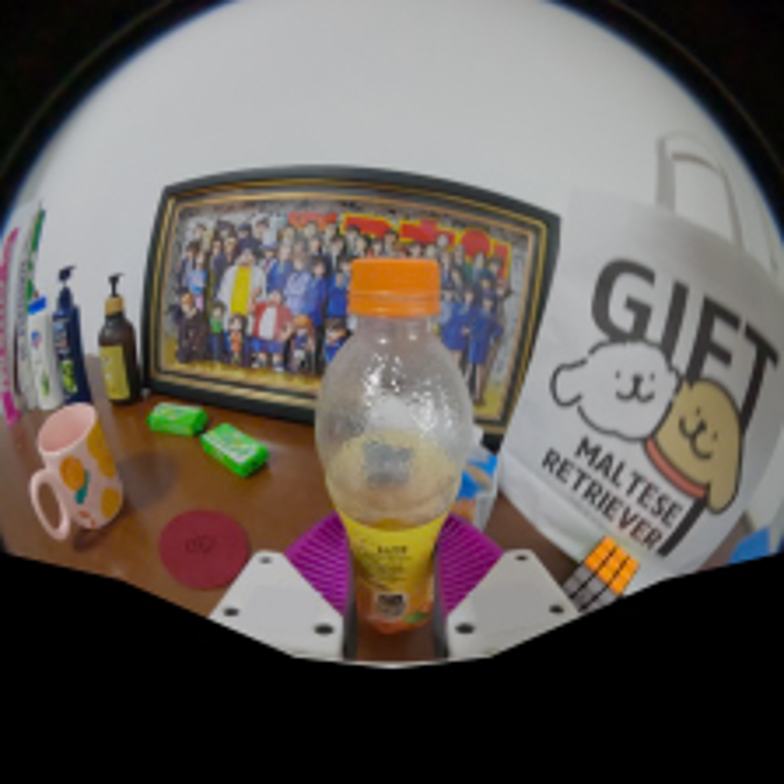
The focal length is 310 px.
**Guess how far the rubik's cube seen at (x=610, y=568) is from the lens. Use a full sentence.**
Seen from the camera, the rubik's cube seen at (x=610, y=568) lies at a depth of 6.7 in.

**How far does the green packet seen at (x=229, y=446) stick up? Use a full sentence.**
In this pose, the height of the green packet seen at (x=229, y=446) is 1.0 in.

